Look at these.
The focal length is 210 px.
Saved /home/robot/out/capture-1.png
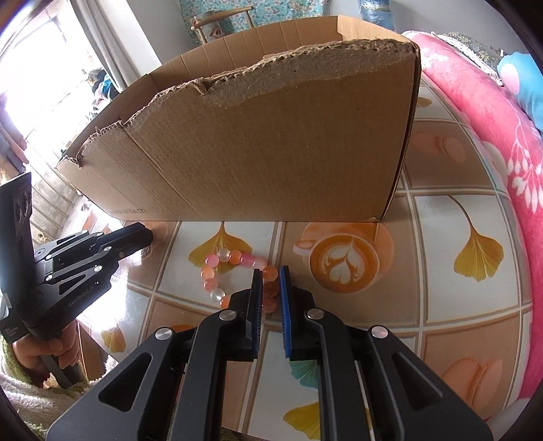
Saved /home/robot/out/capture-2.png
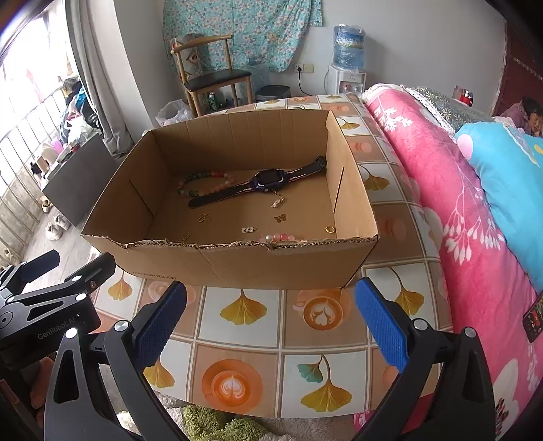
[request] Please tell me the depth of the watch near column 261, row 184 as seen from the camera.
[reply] Somewhere near 31.7 centimeters.
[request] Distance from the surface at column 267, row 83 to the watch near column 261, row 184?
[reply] ~162.5 centimeters
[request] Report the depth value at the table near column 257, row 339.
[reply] Roughly 20.4 centimeters.
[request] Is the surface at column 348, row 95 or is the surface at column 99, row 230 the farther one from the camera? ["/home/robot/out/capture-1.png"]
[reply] The surface at column 99, row 230 is further away.
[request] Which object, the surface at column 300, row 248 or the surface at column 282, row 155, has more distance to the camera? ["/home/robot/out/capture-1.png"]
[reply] The more distant is the surface at column 300, row 248.
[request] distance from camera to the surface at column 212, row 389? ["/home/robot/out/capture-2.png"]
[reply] Roughly 16.8 centimeters from the viewpoint.
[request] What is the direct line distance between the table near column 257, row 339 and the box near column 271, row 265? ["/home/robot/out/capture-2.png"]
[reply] I'd say 9.8 centimeters.
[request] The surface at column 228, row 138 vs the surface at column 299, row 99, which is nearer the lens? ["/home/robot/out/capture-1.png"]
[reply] The surface at column 299, row 99.
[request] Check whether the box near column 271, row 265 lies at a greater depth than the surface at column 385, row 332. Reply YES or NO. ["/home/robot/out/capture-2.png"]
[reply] YES
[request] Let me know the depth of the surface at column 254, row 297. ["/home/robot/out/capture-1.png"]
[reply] 9.3 centimeters from the camera.
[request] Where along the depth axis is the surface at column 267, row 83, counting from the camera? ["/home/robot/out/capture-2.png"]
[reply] Around 148.0 centimeters.
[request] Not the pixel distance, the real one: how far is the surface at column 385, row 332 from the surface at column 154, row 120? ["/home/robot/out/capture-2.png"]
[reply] Roughly 184.4 centimeters.
